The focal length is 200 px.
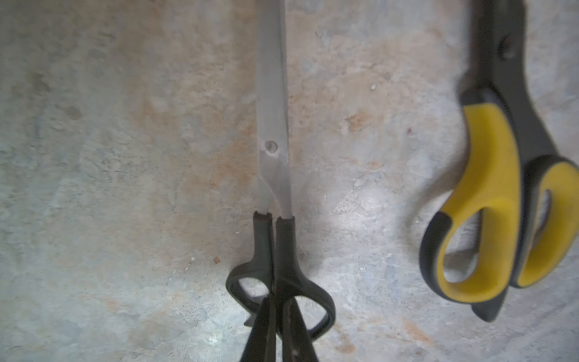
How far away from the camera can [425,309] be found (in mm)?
110

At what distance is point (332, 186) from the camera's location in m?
0.086

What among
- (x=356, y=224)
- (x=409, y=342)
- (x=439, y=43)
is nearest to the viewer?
(x=439, y=43)

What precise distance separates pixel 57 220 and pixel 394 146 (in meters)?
0.152

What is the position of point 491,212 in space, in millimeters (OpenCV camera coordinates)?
(87, 9, 84)

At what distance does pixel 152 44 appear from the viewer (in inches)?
2.73

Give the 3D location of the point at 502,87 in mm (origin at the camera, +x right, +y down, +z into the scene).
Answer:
(74, -32, 69)

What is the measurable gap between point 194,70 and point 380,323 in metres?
0.147

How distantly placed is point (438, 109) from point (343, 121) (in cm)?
3.5

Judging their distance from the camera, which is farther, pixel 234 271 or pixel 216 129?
pixel 234 271

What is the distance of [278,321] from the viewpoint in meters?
0.081

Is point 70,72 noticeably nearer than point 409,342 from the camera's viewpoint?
Yes

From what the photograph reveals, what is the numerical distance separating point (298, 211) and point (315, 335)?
2.80 inches

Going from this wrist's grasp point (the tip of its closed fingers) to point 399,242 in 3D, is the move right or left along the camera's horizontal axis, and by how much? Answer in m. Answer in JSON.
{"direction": "right", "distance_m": 0.055}

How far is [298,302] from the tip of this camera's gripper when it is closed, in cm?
1.8

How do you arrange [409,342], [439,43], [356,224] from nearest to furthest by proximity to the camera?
[439,43], [356,224], [409,342]

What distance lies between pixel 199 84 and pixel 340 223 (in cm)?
7.8

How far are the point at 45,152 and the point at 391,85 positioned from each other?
13.8 centimetres

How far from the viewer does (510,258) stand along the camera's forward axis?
0.279 ft

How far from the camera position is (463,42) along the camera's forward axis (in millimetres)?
68

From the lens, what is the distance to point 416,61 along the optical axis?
0.070 m

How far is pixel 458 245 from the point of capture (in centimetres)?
9.5

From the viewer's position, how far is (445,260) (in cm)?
9.9

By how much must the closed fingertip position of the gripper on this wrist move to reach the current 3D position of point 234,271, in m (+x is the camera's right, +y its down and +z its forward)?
(-0.024, -0.012, 0.005)

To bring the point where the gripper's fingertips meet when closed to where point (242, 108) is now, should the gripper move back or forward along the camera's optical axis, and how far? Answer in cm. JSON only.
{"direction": "back", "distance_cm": 1.9}

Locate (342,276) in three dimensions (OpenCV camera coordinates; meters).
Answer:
(0.030, 0.042, 0.102)

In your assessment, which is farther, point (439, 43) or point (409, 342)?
point (409, 342)
